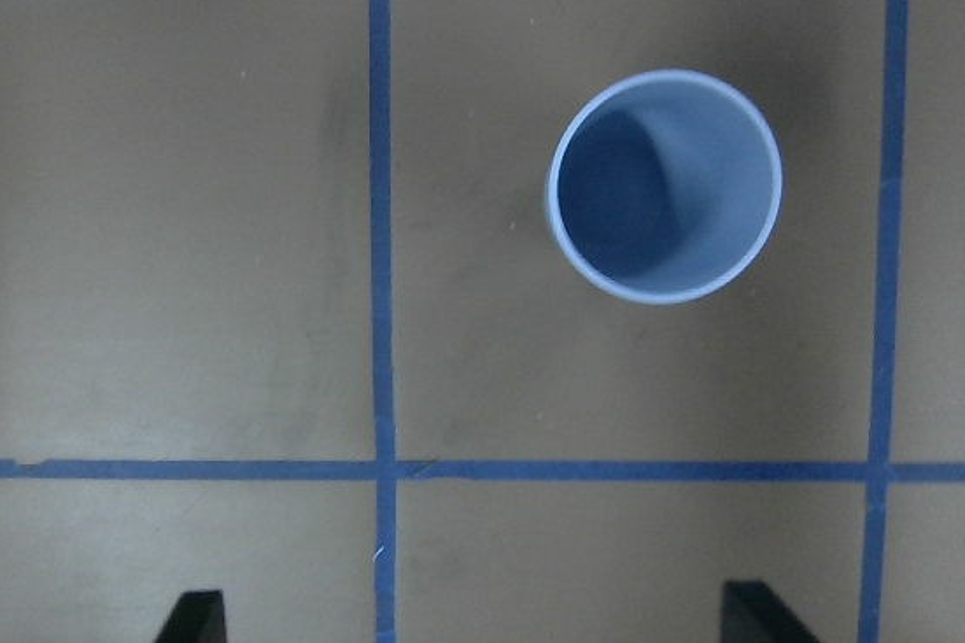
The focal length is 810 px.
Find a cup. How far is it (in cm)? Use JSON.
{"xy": [662, 195], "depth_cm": 37.9}
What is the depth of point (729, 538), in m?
0.40
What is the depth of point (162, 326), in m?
0.40
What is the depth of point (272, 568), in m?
0.41
